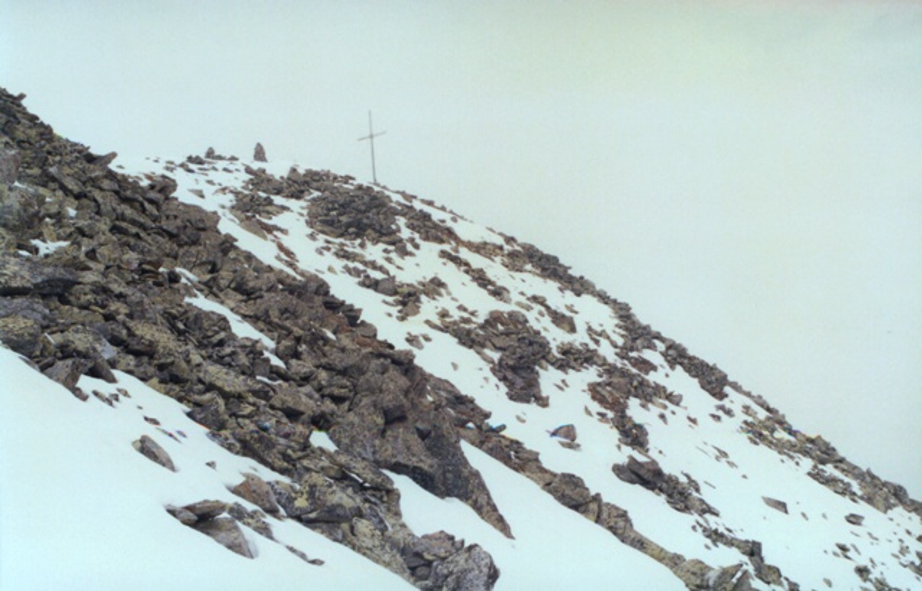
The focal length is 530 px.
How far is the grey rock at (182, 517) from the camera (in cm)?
565.6
